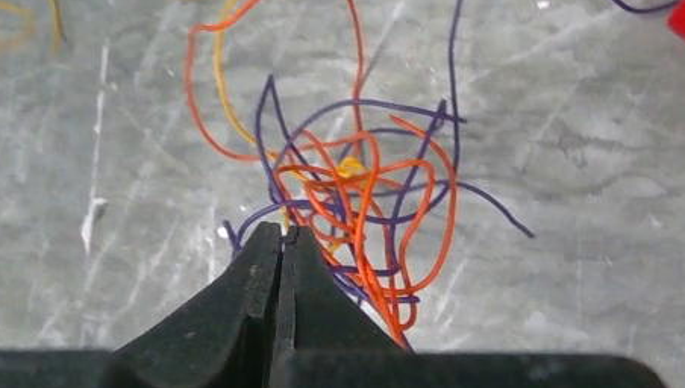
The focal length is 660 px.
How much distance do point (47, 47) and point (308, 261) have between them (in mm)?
293

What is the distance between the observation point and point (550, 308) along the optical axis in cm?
25.9

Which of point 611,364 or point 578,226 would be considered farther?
point 578,226

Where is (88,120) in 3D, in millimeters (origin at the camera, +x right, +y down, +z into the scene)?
(-135, -39, 339)

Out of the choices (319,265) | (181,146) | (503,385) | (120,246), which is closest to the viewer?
(503,385)

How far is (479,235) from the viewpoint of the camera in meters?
0.266

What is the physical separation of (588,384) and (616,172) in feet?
0.752

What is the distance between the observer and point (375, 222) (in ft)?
0.919

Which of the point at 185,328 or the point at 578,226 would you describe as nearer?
the point at 185,328

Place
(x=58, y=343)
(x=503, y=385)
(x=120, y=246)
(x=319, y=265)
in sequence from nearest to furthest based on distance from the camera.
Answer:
(x=503, y=385)
(x=319, y=265)
(x=120, y=246)
(x=58, y=343)

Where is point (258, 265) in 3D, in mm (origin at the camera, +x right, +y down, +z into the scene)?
(-14, 12, 111)

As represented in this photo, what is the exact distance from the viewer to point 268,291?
0.326 ft

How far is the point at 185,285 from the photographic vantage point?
32.6cm

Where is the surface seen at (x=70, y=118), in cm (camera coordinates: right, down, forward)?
(-14.7, -4.0, 34.4)

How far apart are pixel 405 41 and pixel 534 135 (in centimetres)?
6.4

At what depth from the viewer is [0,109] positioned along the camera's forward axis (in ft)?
1.196

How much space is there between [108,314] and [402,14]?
0.716 feet

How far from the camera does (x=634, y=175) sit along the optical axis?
0.242 meters

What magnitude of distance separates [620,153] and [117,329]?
0.845 feet

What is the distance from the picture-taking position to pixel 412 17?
0.875ft

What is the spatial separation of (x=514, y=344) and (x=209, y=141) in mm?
162

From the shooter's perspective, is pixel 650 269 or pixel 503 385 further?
pixel 650 269

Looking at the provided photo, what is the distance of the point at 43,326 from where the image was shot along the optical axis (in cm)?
36.8
